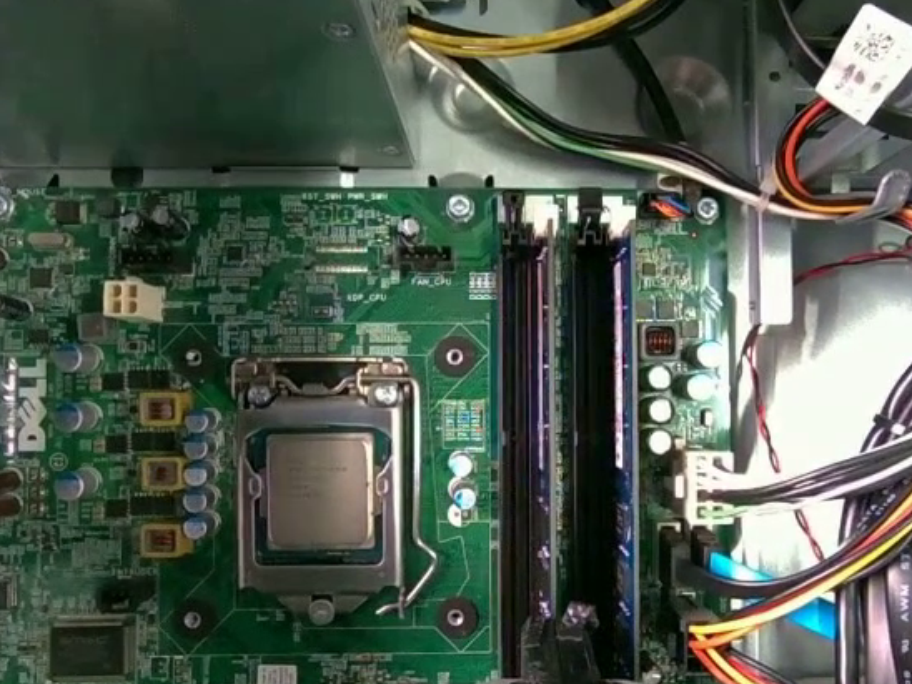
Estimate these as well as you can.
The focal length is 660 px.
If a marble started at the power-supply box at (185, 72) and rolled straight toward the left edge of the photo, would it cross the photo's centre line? no
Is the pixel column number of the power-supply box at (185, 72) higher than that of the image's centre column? no
